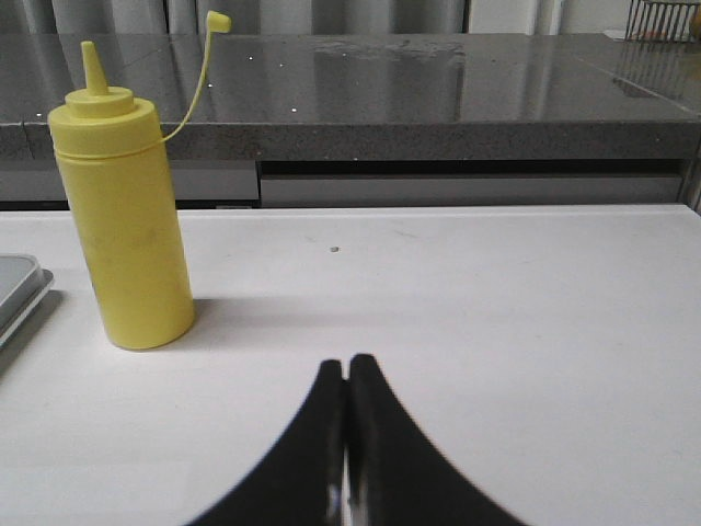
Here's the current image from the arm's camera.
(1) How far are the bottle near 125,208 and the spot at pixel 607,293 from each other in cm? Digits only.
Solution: 37.2
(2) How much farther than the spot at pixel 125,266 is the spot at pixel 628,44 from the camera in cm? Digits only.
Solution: 59.5
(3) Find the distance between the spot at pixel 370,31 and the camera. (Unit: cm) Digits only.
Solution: 111.4
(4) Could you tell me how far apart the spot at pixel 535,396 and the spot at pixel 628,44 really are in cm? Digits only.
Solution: 83.3
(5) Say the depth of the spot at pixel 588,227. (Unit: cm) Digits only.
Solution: 54.7
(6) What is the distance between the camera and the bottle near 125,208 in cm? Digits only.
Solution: 32.8
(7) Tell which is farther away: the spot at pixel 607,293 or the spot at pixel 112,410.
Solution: spot at pixel 607,293
